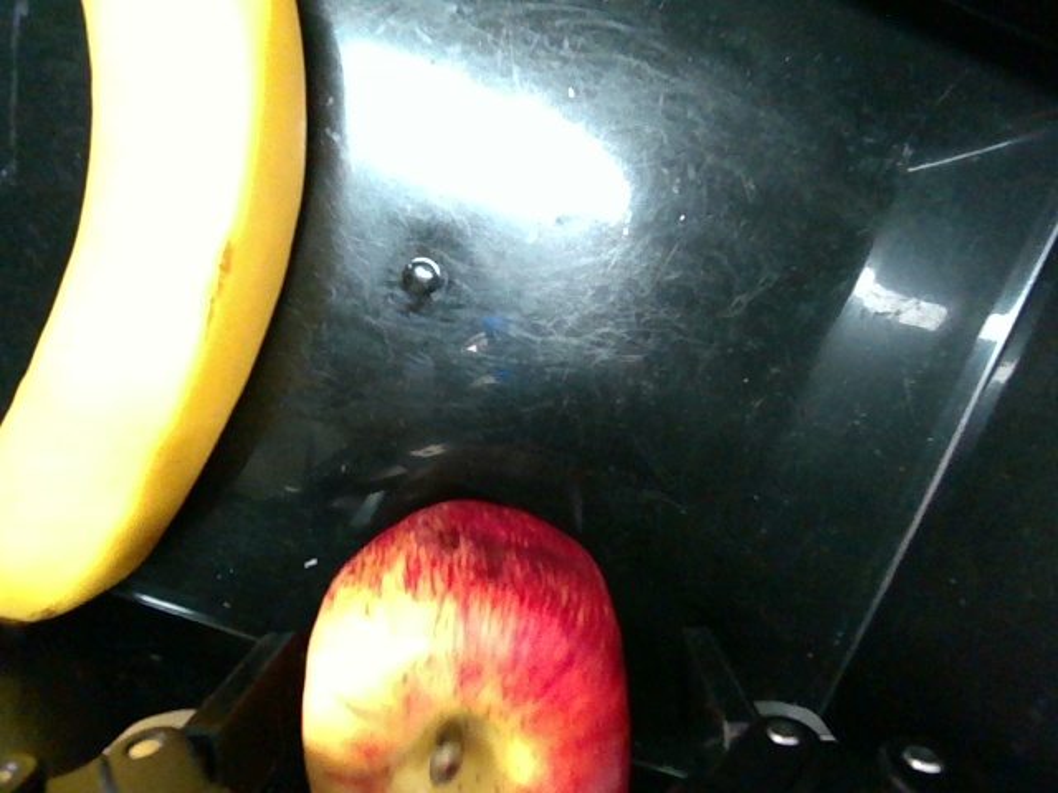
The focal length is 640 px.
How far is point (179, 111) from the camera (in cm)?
11.9
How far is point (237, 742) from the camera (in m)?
0.118
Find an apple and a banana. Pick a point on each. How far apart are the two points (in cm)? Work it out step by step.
Apple: pixel (465, 664), depth ≈ 11.1 cm
Banana: pixel (149, 346), depth ≈ 12.6 cm
Offset in the image plane ≈ 8.6 cm
Depth offset = 12.6 - 11.1 = 1.5 cm
Straight-line distance = √(offset in the image plane² + depth offset²) = √(8.6² + 1.5²) = 8.7 cm
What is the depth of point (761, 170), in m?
0.161
